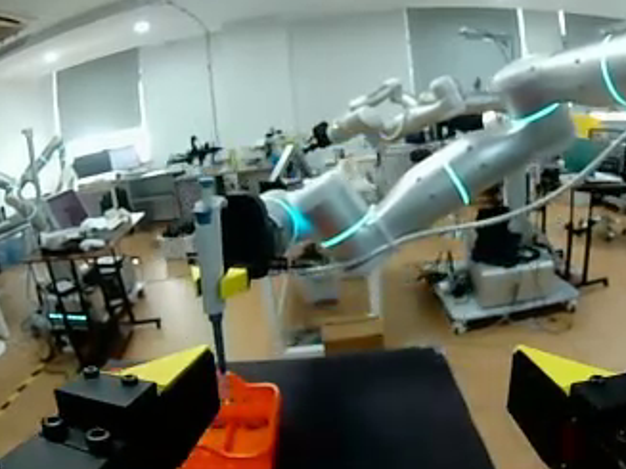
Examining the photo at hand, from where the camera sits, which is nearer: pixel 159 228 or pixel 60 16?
pixel 60 16

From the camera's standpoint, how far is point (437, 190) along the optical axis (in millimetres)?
617

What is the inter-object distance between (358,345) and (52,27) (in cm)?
435.5

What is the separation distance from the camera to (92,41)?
409.2 cm

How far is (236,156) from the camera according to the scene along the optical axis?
424.6 cm

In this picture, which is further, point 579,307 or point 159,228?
point 159,228

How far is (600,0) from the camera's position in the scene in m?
3.52

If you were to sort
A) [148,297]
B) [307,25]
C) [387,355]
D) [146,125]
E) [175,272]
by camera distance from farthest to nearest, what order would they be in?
[146,125]
[307,25]
[175,272]
[148,297]
[387,355]

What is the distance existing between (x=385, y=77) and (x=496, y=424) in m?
4.49

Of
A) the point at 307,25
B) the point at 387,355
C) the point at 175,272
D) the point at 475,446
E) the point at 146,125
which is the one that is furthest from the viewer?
the point at 146,125

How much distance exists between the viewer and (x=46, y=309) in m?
2.46

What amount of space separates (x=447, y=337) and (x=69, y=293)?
236.6 centimetres

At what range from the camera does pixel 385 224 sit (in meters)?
0.64

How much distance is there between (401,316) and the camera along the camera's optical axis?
2322 mm

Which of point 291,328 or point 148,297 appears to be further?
point 148,297

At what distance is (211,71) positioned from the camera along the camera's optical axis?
198.33 inches

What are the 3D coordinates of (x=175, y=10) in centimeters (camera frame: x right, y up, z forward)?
(-154.6, 233.9, 369.7)

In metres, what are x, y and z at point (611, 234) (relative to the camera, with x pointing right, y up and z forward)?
(2.579, -0.050, 2.849)

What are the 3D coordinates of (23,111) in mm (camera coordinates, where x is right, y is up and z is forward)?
(-4406, 1689, 4757)

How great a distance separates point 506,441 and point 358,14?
5.00 meters

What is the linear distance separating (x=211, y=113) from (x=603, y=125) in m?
4.98

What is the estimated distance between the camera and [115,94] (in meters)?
5.23

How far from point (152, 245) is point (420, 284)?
121.24 inches
